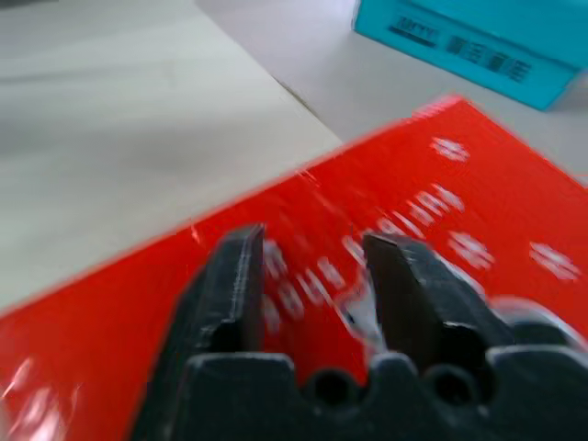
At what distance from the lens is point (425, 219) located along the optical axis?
138 mm

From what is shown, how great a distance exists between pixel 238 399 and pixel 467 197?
0.415ft

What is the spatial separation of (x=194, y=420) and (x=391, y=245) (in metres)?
0.058

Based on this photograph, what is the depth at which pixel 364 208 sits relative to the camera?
0.461 ft

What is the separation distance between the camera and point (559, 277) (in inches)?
4.92

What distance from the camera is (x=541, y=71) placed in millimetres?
325

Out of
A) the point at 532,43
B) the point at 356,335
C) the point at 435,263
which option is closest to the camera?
the point at 435,263

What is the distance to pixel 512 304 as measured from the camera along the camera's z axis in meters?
0.118

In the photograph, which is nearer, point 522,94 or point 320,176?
point 320,176

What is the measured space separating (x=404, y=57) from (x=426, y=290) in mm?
375

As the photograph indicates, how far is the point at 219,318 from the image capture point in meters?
0.064

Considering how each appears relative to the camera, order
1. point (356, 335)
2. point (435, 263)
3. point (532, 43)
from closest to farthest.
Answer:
1. point (435, 263)
2. point (356, 335)
3. point (532, 43)

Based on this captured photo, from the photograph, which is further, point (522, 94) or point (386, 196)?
point (522, 94)

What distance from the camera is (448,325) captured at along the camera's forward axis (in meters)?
0.064

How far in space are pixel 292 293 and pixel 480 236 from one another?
0.073m

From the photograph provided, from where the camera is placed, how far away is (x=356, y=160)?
0.156 m

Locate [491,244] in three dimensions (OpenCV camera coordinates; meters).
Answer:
(0.074, 0.009, 0.132)

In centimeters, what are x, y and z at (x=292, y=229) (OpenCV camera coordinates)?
(0.1, 0.3, 13.5)

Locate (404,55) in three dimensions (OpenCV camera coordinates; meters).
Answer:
(0.123, -0.175, 0.385)

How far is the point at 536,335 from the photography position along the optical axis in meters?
0.071

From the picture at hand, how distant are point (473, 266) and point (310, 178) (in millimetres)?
69

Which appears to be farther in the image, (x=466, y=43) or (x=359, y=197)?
(x=466, y=43)

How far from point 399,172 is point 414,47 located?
282 mm
